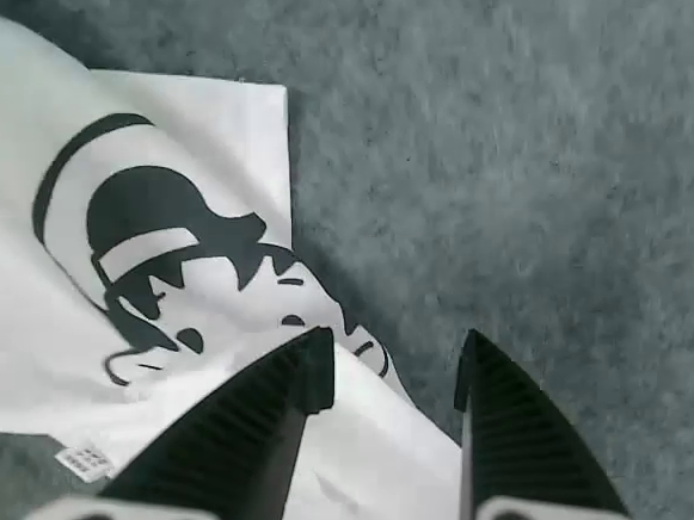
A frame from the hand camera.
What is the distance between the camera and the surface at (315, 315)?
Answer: Roughly 19.8 cm from the viewpoint.
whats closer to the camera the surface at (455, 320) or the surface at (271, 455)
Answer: That would be the surface at (271, 455).
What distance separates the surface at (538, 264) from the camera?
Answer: Around 22.5 cm.
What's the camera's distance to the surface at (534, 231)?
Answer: It's about 22.2 cm away.
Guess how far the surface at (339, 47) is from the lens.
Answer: 19.8 cm.
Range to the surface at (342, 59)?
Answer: It's about 19.9 cm away.
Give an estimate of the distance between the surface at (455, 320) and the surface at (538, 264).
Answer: Looks like 4.2 cm.
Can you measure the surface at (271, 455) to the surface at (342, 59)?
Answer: Best guess: 15.1 cm.
